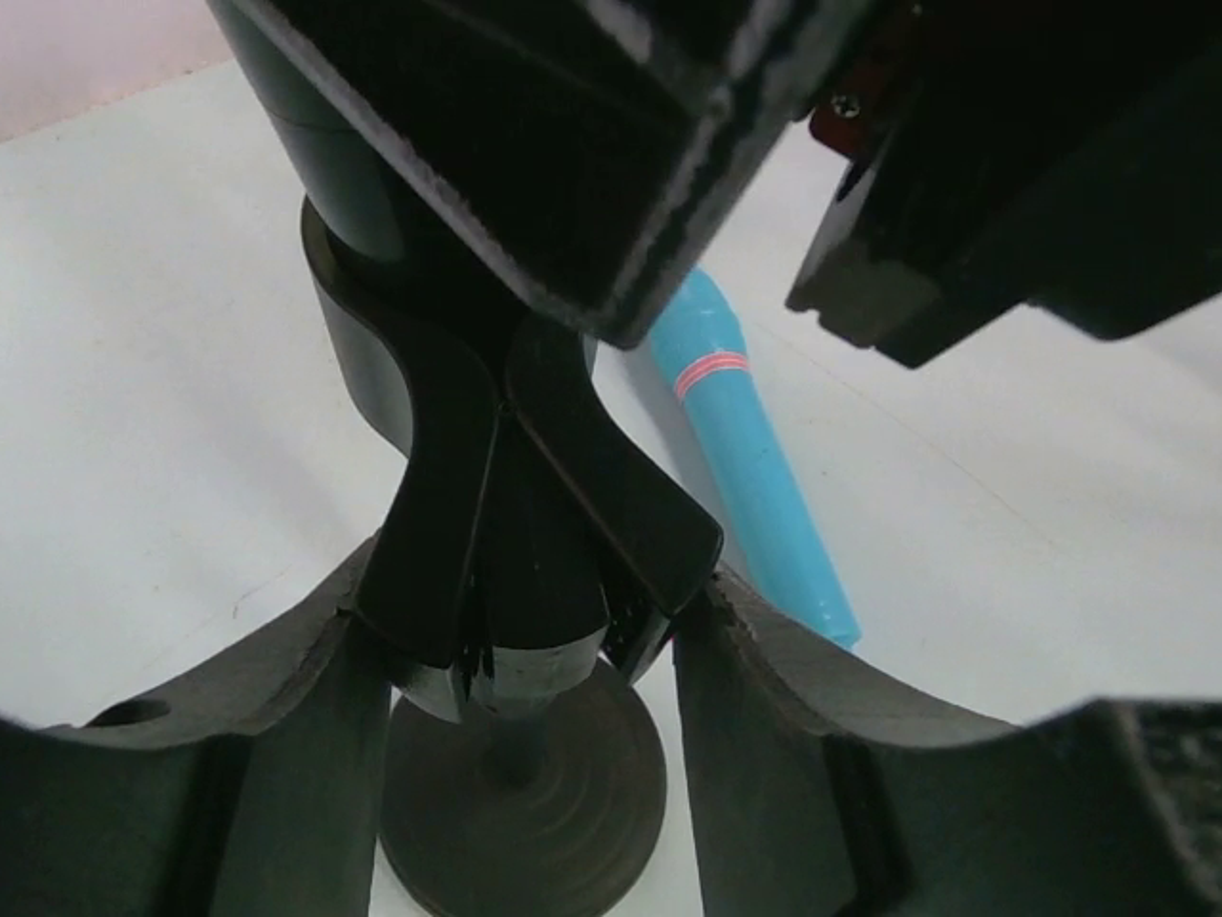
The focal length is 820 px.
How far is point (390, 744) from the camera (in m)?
0.110
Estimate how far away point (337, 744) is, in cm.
8.6
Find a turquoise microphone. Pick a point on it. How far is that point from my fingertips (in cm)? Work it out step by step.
Where the fingertips would meet: at (545, 565), depth ≈ 14.9 cm
Turquoise microphone: at (697, 339), depth ≈ 38.8 cm
Forward = object depth − fingertip depth = 38.8 − 14.9 = 23.9 cm
Right of the fingertips ≈ 6.9 cm
Down from the fingertips ≈ -7.6 cm
Total distance = √(forward² + right² + down²) = √(23.9² + 6.9² + (-7.6)²) = 26.0 cm
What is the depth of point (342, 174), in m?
0.107
